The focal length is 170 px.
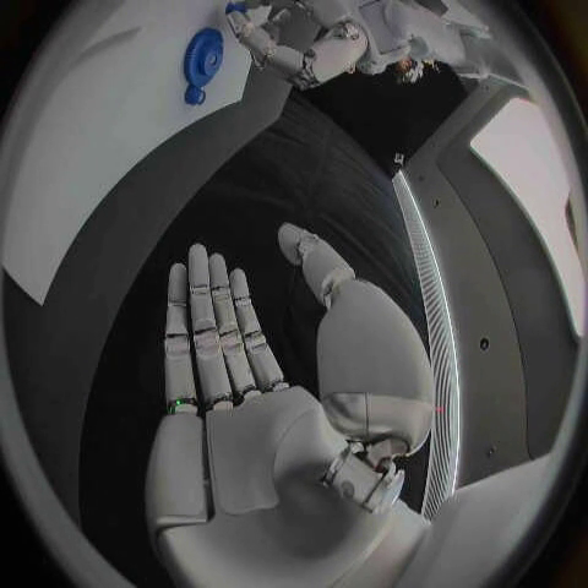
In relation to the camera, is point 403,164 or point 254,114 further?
point 403,164

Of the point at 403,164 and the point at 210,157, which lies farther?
the point at 403,164

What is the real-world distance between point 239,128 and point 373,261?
1077mm

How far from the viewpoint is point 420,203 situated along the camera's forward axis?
1843 millimetres

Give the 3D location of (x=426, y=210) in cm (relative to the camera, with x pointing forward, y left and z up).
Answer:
(172.3, -192.6, 93.5)

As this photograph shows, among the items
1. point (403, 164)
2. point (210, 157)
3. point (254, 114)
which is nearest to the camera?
point (210, 157)

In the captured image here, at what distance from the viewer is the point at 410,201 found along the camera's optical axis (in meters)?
2.039

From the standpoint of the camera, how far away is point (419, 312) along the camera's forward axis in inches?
53.55

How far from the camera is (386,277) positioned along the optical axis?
3.731 feet

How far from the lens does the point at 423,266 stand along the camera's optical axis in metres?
1.596

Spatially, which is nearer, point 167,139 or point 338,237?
point 167,139

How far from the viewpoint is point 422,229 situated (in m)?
1.755

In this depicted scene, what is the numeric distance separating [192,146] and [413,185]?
310.8 cm

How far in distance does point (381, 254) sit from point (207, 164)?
51.71 inches

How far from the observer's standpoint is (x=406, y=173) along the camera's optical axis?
2.218 meters

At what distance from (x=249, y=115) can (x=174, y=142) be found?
0.856ft

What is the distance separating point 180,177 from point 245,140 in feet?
0.914

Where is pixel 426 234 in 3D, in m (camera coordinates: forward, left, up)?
(1.680, -1.815, 0.620)

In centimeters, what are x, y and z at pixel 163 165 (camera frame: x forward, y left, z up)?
(14.8, 16.1, 13.0)

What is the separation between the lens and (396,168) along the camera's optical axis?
2.376 metres

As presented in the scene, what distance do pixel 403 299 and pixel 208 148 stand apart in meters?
1.510

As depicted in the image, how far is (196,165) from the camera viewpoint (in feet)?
0.747

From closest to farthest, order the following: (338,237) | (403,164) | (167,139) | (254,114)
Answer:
(167,139) → (254,114) → (338,237) → (403,164)
